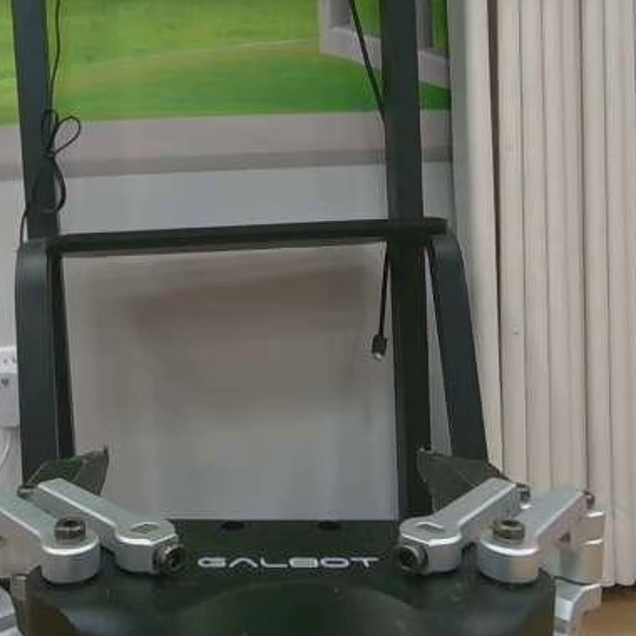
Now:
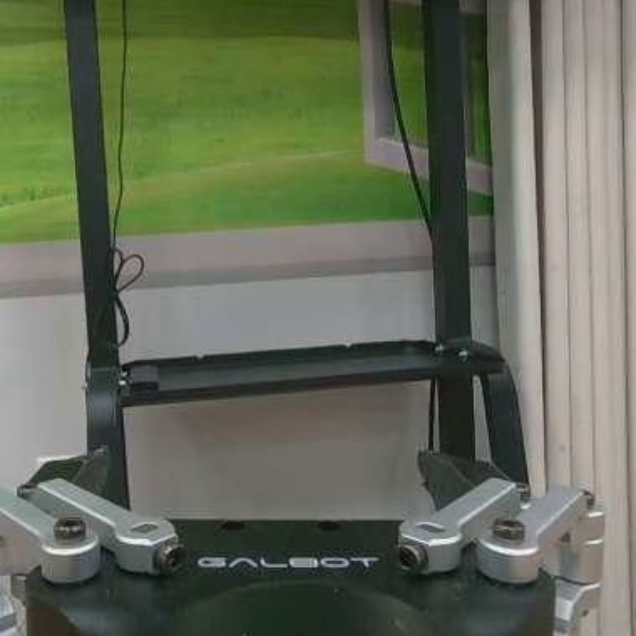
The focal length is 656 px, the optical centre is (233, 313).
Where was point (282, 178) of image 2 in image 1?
[232, 65]
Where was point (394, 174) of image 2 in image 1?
[348, 65]
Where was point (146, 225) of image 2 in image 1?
[93, 110]
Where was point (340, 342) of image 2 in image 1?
hidden
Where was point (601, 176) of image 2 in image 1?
[555, 55]
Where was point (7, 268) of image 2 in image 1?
out of view
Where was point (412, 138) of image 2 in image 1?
[366, 28]
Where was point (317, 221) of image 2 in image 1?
[268, 111]
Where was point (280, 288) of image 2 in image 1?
[231, 178]
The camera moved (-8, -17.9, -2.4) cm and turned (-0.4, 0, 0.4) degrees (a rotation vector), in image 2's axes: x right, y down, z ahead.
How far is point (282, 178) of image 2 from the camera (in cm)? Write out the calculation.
In image 1: (232, 65)
Lens distortion: small
Without the rotation = (232, 65) rotated by (0.4, 0, -0.4) degrees = (230, 60)
Shift in y = 60 - 178 = -118 px
Pixels from centre = 60 - 313 = -253 px
Depth = (focal length · move down - pixels from centre · move ahead) / shift = (656 · (-17.9) - (-253) · (-2.4)) / (-118) = (-11742.4 - 607.2) / (-118) = -12349.6 / (-118) = 104.7 cm
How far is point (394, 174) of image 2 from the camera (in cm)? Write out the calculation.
In image 1: (348, 65)
Lens distortion: small
Without the rotation = (348, 65) rotated by (0.4, 0, -0.4) degrees = (347, 59)
Shift in y = 59 - 174 = -115 px
Pixels from centre = 59 - 313 = -254 px
Depth = (focal length · move down - pixels from centre · move ahead) / shift = (656 · (-17.9) - (-254) · (-2.4)) / (-115) = (-11742.4 - 609.6) / (-115) = -12352 / (-115) = 107.4 cm
